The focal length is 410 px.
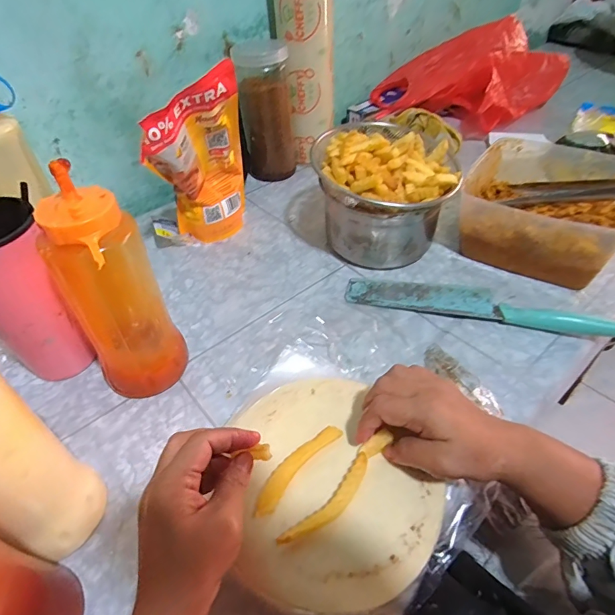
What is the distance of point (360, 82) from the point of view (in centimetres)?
86.8

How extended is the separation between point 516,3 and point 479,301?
1.100 m

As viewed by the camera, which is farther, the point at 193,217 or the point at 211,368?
the point at 193,217

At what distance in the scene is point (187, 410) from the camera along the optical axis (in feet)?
1.378

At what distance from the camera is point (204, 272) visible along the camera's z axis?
1.894 ft

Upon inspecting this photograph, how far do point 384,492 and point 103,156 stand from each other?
1.978 feet

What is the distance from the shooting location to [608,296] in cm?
51.7

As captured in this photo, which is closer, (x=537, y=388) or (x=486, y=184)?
(x=537, y=388)

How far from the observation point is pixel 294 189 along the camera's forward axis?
74.0cm

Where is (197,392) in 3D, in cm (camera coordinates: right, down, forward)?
(-11.7, 9.0, 43.6)

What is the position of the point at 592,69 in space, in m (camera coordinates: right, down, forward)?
(0.785, -0.656, 1.136)

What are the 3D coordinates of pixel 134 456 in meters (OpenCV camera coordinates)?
(-0.162, 0.140, 0.388)

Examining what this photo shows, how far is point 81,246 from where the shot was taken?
309 millimetres

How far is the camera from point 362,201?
0.484 metres

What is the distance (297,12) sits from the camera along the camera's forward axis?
24.58 inches

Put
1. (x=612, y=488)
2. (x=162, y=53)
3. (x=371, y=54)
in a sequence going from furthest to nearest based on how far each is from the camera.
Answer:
1. (x=371, y=54)
2. (x=162, y=53)
3. (x=612, y=488)

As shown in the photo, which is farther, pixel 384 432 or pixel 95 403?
pixel 95 403

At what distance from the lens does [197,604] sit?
0.231 meters

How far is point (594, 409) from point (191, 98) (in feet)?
4.536

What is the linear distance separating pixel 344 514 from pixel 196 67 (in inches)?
25.63

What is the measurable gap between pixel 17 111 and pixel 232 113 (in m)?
0.269

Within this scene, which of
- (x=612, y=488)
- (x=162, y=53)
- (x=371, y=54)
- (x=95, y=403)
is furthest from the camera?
(x=371, y=54)

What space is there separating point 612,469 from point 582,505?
0.043 metres
